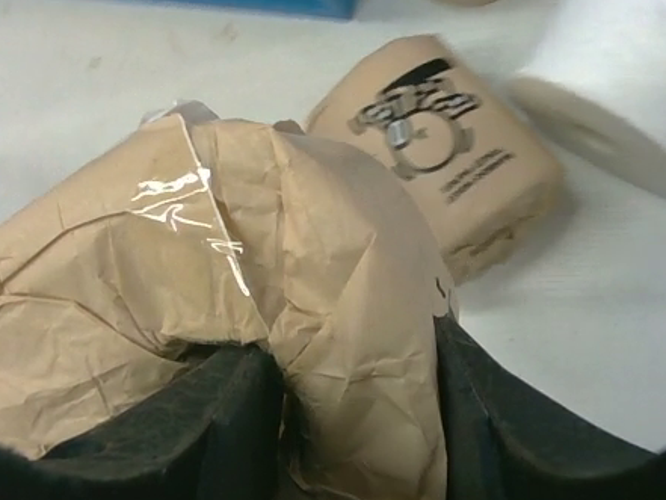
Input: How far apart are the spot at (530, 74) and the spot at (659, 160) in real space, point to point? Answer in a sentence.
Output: Going straight from the spot at (530, 74) to the spot at (659, 160) covers 76 millimetres.
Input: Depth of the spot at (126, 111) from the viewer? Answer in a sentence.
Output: The distance from the camera to the spot at (126, 111) is 530 millimetres.
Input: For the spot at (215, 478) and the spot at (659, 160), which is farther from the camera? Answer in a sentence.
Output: In terms of distance to the camera, between the spot at (215, 478) and the spot at (659, 160) the larger belongs to the spot at (659, 160).
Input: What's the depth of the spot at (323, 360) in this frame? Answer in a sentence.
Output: Measured from the camera, the spot at (323, 360) is 108 millimetres away.
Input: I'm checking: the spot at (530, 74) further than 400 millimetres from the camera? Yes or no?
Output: No
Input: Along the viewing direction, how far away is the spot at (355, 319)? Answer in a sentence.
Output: Seen from the camera, the spot at (355, 319) lies at a depth of 106 millimetres.
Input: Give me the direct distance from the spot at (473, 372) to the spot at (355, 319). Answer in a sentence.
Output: Taking depth into account, the spot at (473, 372) and the spot at (355, 319) are 20 millimetres apart.
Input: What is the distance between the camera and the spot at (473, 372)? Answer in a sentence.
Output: The camera sees the spot at (473, 372) at a depth of 102 millimetres.
